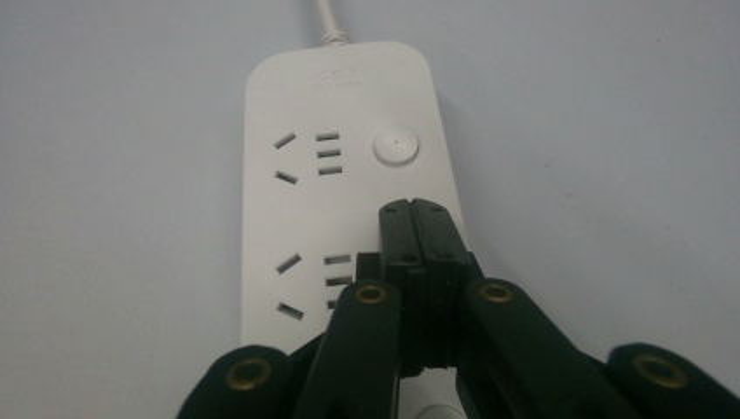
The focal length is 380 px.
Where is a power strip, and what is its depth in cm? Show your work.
Pixel: (346, 145)
Edge pixels: (245, 197), (456, 197)
Apparent size = 456 − 245 = 211 px
Real size ≈ 6.5 cm
Depth = focal length × real size ÷ apparent size = 380 × 6.5 ÷ 211 = 11.7 cm
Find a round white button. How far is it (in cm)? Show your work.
Pixel: (397, 142)
Edge pixels: (374, 145), (417, 145)
Apparent size = 417 − 374 = 43 px
Real size ≈ 1.4 cm
Depth = focal length × real size ÷ apparent size = 380 × 1.4 ÷ 43 = 12.4 cm
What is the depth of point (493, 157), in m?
0.156
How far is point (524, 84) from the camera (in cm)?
16.9
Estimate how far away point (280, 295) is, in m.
0.106
